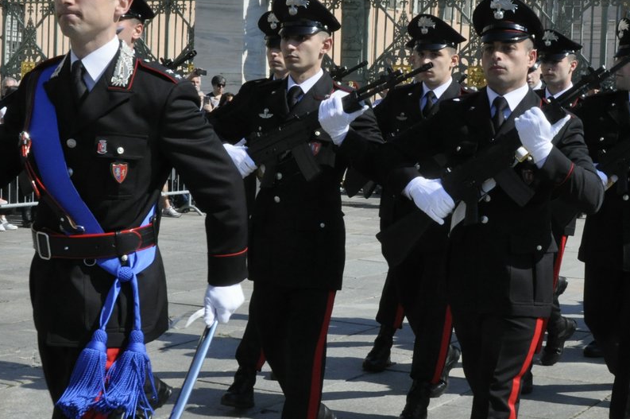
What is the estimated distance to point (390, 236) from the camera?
15.0 ft

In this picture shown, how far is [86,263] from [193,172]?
43 centimetres

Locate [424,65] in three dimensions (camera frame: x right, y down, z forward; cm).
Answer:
(60, -79, 628)

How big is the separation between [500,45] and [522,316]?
103 centimetres

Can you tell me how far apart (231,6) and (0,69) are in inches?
182

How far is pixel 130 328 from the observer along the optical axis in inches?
140

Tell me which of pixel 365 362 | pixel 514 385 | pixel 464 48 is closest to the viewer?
pixel 514 385

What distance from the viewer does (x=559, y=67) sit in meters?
6.64

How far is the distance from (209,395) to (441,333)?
1.30 m

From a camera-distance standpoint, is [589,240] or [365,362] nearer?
[589,240]

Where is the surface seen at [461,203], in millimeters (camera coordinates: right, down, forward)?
(561, -25, 4388)

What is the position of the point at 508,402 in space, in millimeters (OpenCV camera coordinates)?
(726, 722, 4312)

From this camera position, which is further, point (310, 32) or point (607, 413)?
point (607, 413)

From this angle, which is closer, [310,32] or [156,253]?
[156,253]

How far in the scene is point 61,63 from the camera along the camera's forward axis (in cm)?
369

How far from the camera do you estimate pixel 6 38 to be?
1982 centimetres

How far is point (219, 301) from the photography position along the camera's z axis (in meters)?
3.65

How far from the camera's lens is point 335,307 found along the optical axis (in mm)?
9072

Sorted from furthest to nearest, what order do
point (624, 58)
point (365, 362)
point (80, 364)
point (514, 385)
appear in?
point (365, 362) > point (624, 58) > point (514, 385) > point (80, 364)

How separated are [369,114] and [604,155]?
131cm

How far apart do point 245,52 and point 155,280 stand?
14.0m

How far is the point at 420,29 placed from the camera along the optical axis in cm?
654

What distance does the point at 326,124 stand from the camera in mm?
4817
